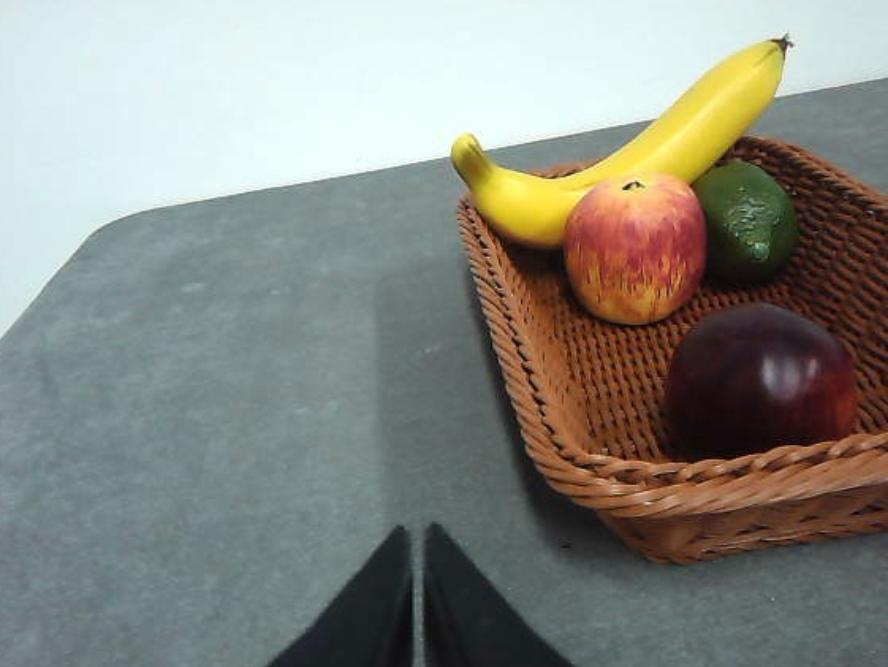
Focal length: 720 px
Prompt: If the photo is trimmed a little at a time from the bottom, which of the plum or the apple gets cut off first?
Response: the plum

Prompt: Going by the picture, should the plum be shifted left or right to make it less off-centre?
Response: left

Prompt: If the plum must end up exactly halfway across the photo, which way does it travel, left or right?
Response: left

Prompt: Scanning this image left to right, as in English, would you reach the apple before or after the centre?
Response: after

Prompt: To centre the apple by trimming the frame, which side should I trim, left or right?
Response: left

